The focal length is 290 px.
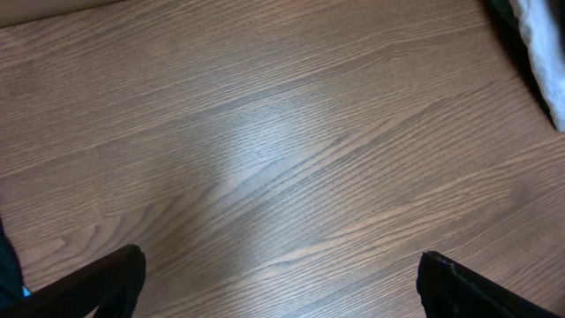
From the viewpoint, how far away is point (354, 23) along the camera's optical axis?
41.5 cm

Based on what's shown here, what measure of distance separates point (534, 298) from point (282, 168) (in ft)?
1.44

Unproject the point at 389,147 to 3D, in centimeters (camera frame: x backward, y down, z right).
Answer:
(-41.1, -1.7, 15.2)

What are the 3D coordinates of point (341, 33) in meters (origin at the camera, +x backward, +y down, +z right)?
(-0.410, -0.182, 0.082)

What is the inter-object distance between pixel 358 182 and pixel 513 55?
0.34 metres

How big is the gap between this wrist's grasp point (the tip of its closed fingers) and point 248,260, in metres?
0.29

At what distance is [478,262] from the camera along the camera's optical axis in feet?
1.39

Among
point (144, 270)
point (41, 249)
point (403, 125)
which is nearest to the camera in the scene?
point (144, 270)

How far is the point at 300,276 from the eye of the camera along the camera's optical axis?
0.38m

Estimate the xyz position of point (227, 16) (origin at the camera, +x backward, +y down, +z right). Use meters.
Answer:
(-0.383, -0.192, -0.076)

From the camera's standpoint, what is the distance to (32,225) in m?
0.33

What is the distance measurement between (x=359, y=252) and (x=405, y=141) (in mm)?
171

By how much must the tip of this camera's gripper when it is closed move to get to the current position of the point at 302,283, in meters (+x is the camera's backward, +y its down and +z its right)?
(-0.280, 0.128, 0.025)

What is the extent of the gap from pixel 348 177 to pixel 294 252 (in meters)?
0.12

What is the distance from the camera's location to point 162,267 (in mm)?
347

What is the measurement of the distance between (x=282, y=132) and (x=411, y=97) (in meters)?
0.20

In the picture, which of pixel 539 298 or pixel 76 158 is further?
pixel 539 298

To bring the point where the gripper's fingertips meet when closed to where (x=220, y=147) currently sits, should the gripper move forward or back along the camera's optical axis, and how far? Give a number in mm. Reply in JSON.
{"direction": "forward", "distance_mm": 274}

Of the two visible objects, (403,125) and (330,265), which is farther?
(403,125)

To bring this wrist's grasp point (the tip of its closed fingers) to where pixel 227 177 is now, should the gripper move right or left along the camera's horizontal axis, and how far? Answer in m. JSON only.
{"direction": "left", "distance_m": 0.071}

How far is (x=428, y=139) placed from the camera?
1.388 feet

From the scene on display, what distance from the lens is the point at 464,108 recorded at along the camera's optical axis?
0.44 metres

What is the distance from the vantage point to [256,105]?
38.1 cm

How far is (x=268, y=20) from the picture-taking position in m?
0.39

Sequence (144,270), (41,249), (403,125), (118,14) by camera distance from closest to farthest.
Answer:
1. (144,270)
2. (41,249)
3. (118,14)
4. (403,125)

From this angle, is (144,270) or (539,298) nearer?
(144,270)

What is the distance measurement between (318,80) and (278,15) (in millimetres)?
106
